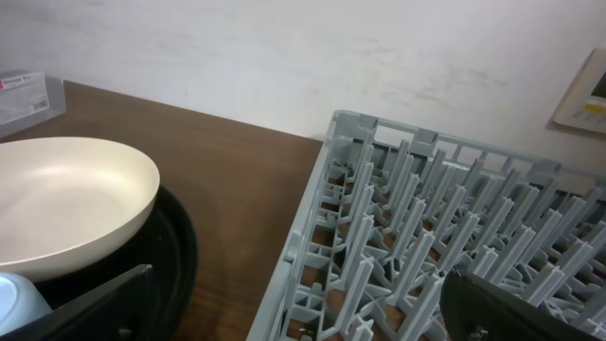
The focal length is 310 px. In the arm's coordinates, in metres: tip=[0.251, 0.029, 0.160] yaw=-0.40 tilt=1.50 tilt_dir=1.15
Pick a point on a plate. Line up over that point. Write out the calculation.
Plate: pixel (65, 198)
Spot straight below the gripper: below the image
Offset right in the image ≈ -0.244 m
Offset up in the image ≈ 0.221 m
Image right, in the arm's axes = (cos(yaw), sin(yaw)) = (cos(-0.40), sin(-0.40)) = (0.921, -0.389)
Image up, in the arm's axes = (-sin(yaw), cos(yaw)) = (0.389, 0.921)
Move = offset right × image right + offset up × image up = -0.244 × (0.921, -0.389) + 0.221 × (0.389, 0.921) = (-0.139, 0.298) m
Target = tip + move = (0.251, 0.029) + (-0.139, 0.298) = (0.112, 0.327) m
Length of the move = √((-0.139)² + 0.298²) = 0.329 m
Already lined up (within 0.02 m)? 0.329 ≥ 0.02, so no
